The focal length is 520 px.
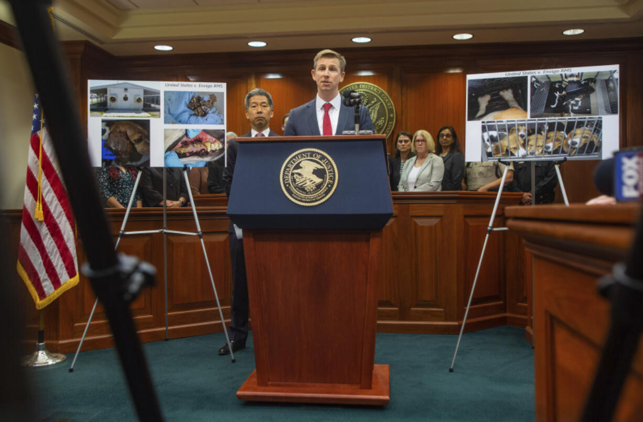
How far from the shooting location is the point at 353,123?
272cm

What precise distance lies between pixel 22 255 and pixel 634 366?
3.16 meters

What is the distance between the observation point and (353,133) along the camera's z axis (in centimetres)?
216

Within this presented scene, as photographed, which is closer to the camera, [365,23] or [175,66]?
[365,23]

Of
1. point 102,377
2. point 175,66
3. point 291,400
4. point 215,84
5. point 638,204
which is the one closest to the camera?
point 638,204

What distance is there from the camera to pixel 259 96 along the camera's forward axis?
3.16 metres

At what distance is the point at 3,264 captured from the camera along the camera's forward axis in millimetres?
315

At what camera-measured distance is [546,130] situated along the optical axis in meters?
2.81

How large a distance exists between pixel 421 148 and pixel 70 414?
12.1 ft

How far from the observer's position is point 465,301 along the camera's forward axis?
378 centimetres

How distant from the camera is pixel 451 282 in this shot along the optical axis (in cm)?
371

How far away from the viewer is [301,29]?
563cm

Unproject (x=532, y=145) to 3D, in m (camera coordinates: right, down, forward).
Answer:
(1.16, -0.36, 2.83)

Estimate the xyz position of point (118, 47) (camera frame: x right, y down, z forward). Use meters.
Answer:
(-2.42, -1.96, 6.16)

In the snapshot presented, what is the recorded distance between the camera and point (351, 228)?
2072 mm

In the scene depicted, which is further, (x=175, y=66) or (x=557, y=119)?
(x=175, y=66)

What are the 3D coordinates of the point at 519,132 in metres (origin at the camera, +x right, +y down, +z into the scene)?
(1.09, -0.43, 2.85)

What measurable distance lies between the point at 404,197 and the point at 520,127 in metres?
1.11

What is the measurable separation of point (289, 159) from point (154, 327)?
2.11m

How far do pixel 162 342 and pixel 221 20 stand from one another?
372 centimetres

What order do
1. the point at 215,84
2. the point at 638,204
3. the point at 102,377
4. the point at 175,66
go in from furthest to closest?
the point at 175,66, the point at 215,84, the point at 102,377, the point at 638,204

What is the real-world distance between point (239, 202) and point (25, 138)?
3924 mm

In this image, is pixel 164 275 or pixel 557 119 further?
pixel 164 275
